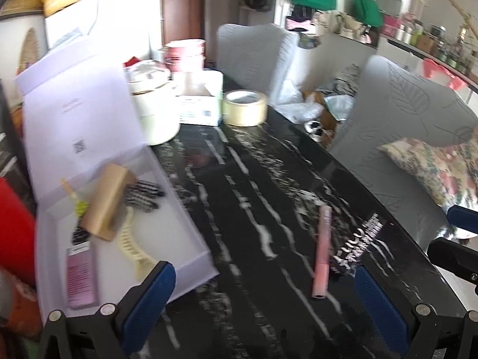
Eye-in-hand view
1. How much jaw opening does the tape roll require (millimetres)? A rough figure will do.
96
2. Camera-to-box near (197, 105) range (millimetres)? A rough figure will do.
407
